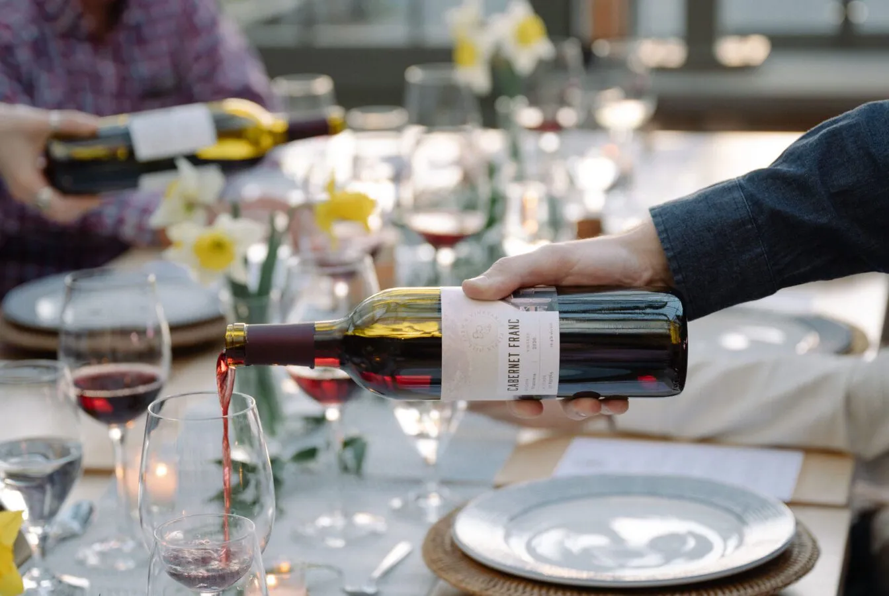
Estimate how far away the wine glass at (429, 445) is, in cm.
170.3
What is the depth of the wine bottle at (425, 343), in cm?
152.8
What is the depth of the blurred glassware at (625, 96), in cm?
281.8
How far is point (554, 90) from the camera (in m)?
2.837
